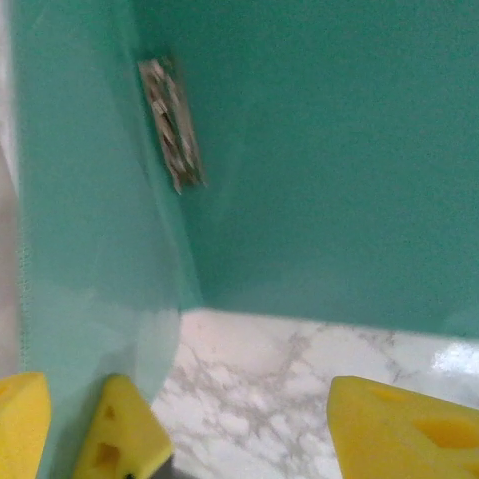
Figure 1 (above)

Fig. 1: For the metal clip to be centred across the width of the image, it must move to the right.
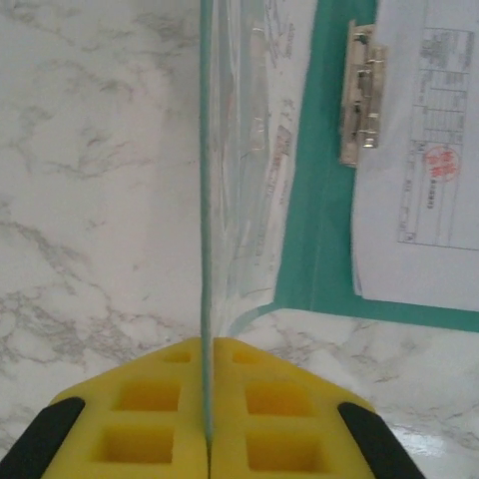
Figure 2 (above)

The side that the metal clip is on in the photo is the right.
